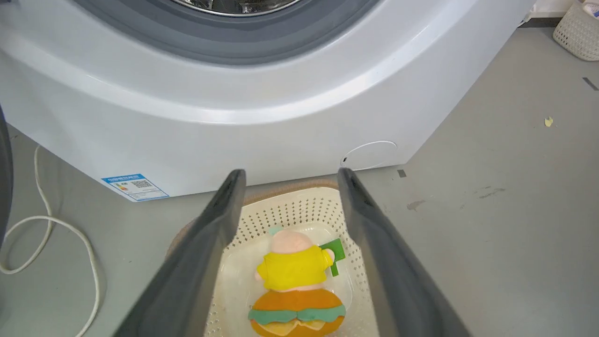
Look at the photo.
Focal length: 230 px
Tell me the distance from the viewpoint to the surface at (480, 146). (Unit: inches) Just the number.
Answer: 23.0
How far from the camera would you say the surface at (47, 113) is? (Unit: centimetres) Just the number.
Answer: 25.7
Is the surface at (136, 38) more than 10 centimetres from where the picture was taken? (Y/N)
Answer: Y
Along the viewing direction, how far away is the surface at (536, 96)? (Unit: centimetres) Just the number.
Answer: 67.0
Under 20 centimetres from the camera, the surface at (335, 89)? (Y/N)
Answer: N
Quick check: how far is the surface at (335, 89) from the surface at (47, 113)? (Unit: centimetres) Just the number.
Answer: 35.1
